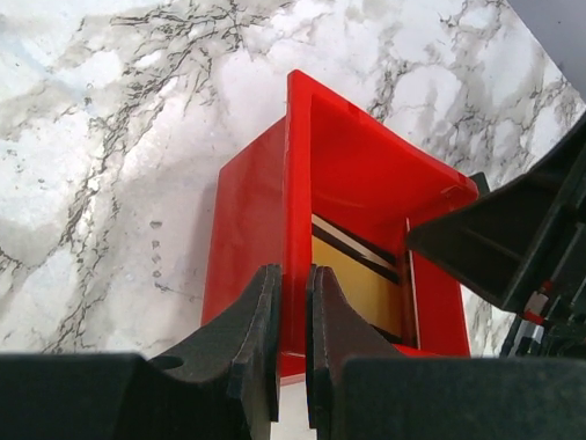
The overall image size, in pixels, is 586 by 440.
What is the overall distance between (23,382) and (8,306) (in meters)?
0.222

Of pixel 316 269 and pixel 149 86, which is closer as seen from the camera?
pixel 316 269

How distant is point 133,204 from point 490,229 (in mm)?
186

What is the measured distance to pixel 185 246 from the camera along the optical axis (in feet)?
0.856

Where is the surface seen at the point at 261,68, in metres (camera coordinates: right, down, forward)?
(-0.020, -0.098, 0.296)

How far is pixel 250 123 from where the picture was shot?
288 millimetres

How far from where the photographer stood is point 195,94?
0.901 ft

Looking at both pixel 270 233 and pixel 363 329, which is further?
pixel 270 233

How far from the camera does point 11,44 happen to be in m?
0.236

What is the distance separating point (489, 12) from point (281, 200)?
1.140 feet

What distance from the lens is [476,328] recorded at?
1.149 ft

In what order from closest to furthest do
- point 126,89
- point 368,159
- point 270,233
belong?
point 270,233 → point 368,159 → point 126,89

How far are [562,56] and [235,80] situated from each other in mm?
373

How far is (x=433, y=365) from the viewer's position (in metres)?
0.033

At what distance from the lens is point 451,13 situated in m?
0.384

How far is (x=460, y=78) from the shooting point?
378 millimetres

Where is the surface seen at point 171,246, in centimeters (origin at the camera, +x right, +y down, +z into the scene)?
(-6.7, 1.5, 25.8)

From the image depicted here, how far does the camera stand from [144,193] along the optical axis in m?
0.255

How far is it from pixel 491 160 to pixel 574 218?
21.5 centimetres

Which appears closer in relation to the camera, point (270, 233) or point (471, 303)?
point (270, 233)

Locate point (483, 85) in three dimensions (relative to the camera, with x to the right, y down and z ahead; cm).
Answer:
(16.8, -11.9, 39.0)

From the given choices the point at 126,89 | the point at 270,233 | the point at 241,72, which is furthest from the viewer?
the point at 241,72

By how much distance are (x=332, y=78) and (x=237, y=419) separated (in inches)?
11.45
